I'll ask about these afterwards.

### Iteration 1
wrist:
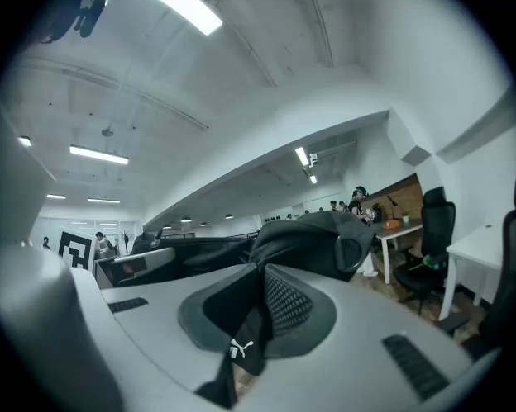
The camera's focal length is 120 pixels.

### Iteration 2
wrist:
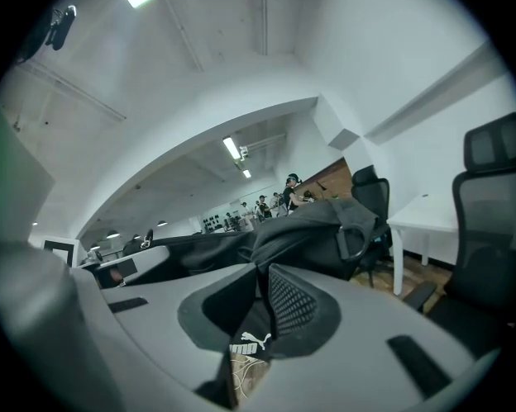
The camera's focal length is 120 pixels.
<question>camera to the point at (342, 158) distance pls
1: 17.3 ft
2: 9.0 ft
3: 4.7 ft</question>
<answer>3</answer>
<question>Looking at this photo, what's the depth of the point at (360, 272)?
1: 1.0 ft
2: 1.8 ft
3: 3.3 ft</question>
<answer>3</answer>
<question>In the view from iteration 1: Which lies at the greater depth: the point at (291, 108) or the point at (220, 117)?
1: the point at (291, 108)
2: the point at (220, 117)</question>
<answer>2</answer>
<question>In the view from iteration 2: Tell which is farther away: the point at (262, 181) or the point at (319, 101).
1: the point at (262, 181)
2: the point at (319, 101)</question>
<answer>1</answer>
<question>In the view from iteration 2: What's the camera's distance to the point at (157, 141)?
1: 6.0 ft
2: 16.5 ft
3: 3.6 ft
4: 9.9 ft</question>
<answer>3</answer>
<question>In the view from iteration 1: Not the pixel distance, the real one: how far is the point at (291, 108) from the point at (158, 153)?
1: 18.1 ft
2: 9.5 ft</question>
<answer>2</answer>
